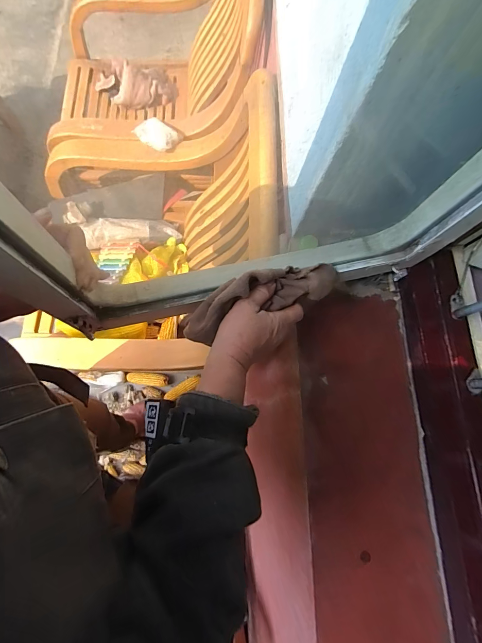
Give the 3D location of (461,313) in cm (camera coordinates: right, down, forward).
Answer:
(31.1, -1.5, 49.4)

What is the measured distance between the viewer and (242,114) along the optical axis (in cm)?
81.2

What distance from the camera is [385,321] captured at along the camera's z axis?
1.783 feet

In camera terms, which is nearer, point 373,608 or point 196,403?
point 196,403

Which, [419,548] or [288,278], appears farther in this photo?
[419,548]

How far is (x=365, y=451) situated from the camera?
0.484 m

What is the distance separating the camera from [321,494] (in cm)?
46.7

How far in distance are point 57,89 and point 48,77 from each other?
0.355 ft

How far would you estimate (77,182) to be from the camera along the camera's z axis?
1.235 m

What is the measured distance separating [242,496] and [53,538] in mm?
160

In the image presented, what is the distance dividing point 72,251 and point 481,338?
564 millimetres

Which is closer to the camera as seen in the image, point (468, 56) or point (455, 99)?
point (468, 56)

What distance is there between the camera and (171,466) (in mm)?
287

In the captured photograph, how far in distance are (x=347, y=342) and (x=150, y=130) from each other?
2.920 ft

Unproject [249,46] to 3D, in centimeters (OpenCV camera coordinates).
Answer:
(1.5, -71.3, 78.6)

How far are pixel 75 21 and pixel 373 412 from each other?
1.707 metres

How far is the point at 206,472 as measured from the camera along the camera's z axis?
0.277 m

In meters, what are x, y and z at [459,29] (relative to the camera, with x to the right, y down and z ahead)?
(0.162, -0.222, 0.247)

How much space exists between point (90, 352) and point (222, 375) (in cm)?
58.1

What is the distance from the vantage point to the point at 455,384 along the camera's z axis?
1.685 ft

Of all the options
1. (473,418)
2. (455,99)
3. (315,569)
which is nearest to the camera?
(455,99)

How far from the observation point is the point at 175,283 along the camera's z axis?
1.335 feet

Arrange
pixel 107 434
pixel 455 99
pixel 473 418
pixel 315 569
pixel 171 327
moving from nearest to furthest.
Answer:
pixel 455 99
pixel 315 569
pixel 473 418
pixel 107 434
pixel 171 327
